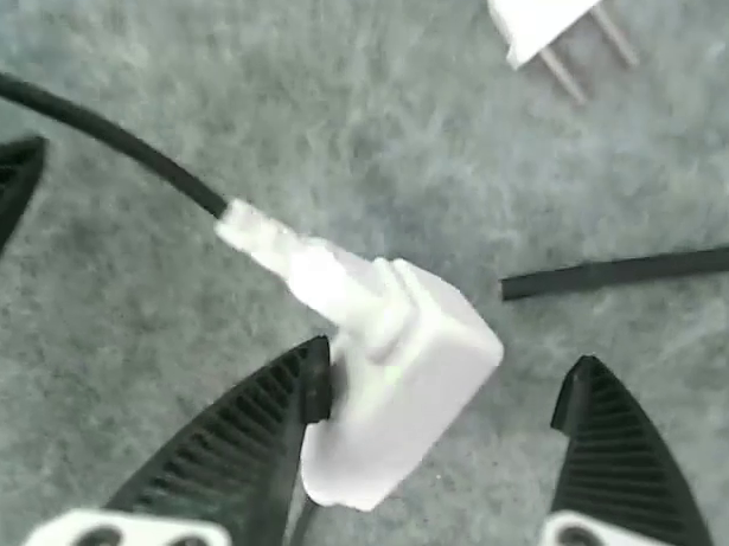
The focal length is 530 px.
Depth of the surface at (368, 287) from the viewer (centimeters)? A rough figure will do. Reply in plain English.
The camera's distance to the surface at (368, 287) comes out to 10 cm.
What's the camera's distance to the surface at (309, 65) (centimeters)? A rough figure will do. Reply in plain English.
From the look of it, the surface at (309, 65) is 12 cm from the camera.
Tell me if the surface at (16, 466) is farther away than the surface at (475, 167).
Yes.
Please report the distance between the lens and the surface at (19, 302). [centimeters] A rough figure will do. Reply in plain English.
Measured from the camera, the surface at (19, 302) is 14 cm away.
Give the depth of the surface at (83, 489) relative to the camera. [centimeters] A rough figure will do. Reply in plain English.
Looking through the camera, the surface at (83, 489) is about 15 cm away.
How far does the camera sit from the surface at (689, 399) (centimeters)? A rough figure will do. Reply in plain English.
The estimated depth of the surface at (689, 399) from the camera is 13 cm.
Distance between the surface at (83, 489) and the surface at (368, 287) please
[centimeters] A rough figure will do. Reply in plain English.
A straight line from the surface at (83, 489) to the surface at (368, 287) would be 11 cm long.
